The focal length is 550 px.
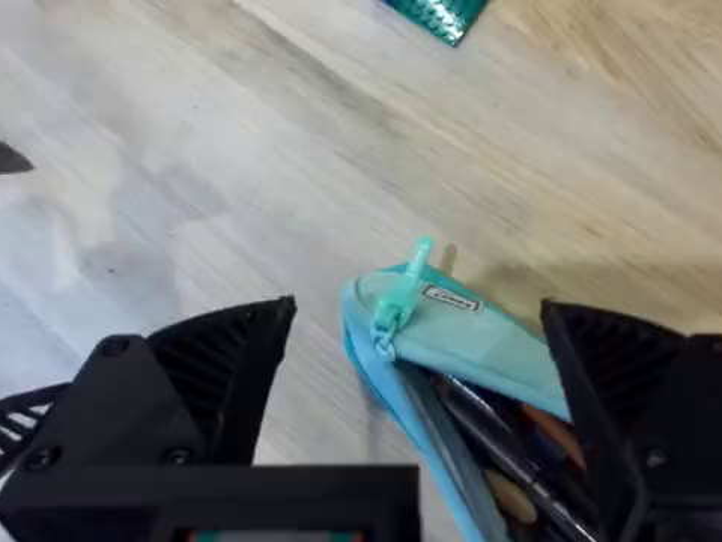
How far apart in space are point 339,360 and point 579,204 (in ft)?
0.608

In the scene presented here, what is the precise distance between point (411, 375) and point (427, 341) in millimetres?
20

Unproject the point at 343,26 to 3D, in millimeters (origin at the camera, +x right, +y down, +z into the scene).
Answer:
(-12, -172, 386)

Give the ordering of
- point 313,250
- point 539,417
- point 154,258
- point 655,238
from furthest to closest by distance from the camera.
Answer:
point 154,258 → point 313,250 → point 655,238 → point 539,417

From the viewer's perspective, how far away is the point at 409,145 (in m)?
0.366

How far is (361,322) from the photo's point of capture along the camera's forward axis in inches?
11.10

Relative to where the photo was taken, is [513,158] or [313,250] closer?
[513,158]

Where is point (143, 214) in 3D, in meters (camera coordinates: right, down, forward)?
(-0.158, -0.042, 0.420)

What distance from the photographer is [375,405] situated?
361 millimetres

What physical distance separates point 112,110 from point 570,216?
0.346 m

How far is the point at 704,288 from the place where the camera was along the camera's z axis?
309 millimetres

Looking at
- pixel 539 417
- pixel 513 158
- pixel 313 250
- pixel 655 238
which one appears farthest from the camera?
pixel 313 250

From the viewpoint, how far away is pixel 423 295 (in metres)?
0.303

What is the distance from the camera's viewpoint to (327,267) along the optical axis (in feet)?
1.236

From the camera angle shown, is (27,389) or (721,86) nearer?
(721,86)

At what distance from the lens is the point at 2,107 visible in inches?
18.30

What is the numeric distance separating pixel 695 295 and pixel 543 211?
0.102m

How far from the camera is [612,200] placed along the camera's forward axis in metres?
0.327

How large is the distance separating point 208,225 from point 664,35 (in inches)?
12.90

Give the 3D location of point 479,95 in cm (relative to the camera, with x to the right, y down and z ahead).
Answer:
(7.8, -11.6, 35.5)

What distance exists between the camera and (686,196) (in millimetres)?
315

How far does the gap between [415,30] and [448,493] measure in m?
0.291
